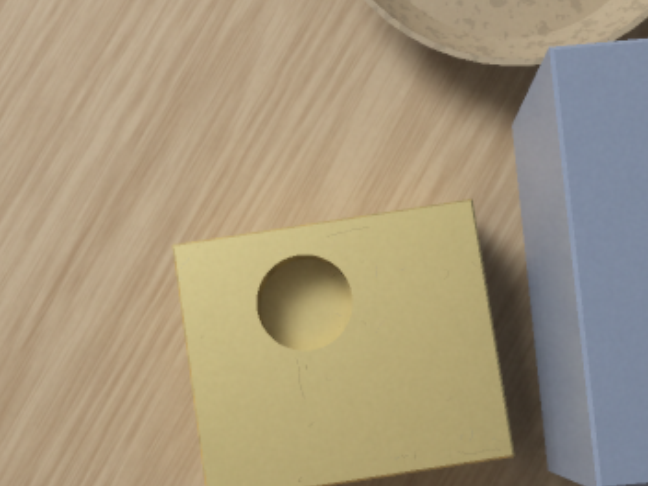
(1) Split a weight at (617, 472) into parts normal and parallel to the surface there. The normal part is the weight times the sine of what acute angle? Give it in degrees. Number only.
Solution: 90
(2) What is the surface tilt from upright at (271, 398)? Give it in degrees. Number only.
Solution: 90
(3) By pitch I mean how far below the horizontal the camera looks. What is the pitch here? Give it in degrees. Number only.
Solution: 83
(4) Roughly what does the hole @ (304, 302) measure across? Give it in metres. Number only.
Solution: 0.021
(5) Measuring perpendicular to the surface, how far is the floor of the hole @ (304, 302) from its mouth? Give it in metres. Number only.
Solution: 0.009
